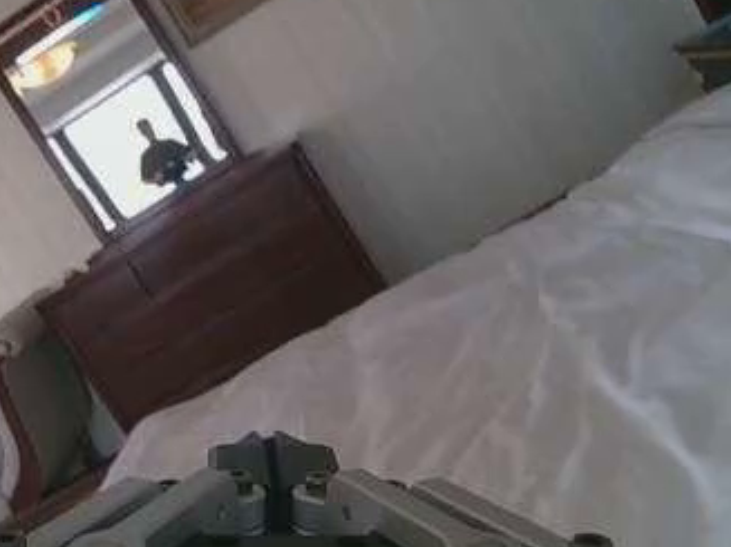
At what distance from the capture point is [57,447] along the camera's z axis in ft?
10.413

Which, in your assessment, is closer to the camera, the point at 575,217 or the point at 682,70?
the point at 575,217

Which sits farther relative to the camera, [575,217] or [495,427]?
[575,217]

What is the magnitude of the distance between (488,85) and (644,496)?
293.4 cm

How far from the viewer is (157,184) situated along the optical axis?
350.9 centimetres

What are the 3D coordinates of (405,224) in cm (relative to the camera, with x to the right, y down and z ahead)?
(15.2, -20.1, 365.2)

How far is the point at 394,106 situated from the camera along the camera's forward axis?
354.9 cm

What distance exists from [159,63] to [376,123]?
90.1cm

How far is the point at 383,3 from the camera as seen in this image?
3.460 metres

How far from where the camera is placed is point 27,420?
3008mm

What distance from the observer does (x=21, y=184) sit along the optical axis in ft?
11.398

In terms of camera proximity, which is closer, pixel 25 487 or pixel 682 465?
pixel 682 465

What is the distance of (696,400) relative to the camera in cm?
86.1

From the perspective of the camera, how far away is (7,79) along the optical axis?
10.971 ft

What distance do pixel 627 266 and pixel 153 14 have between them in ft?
8.608

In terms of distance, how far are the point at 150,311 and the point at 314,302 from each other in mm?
602

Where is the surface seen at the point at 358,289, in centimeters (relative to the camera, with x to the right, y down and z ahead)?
(-3.3, 5.6, 320.7)

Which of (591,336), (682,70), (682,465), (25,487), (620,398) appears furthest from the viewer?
(682,70)

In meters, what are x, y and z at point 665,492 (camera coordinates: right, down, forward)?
(0.244, 0.181, 0.774)

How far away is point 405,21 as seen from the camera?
3.480 m

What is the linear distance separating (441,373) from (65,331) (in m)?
2.275

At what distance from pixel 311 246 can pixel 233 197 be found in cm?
33.3

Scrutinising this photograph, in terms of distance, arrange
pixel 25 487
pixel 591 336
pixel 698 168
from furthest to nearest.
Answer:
pixel 25 487 → pixel 698 168 → pixel 591 336
